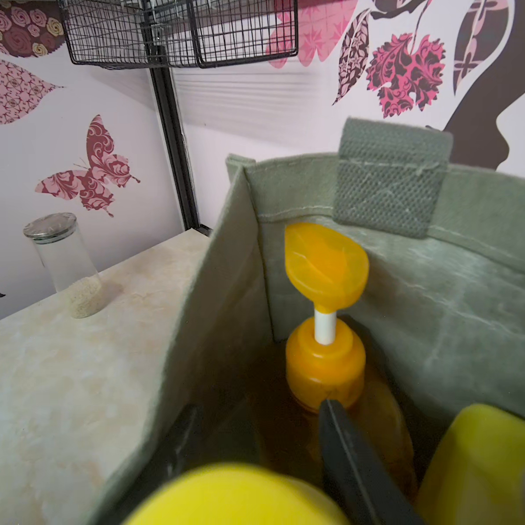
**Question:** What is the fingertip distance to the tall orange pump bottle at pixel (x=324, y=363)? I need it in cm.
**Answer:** It measures 4.1 cm.

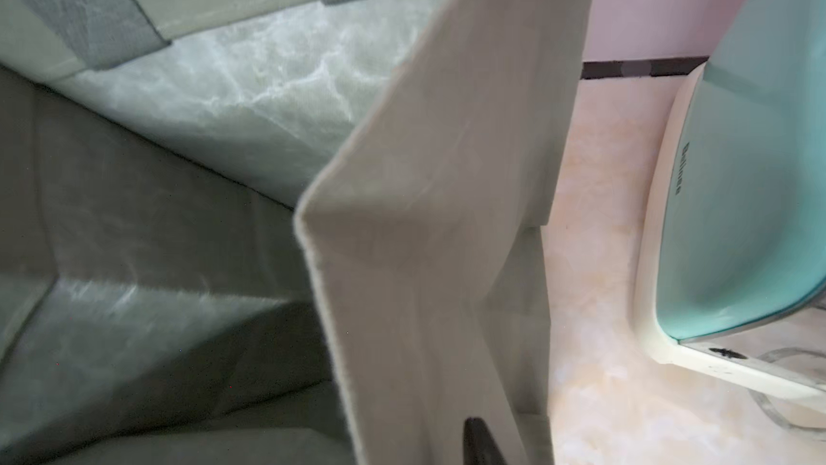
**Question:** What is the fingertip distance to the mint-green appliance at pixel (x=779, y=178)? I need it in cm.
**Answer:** It measures 19.9 cm.

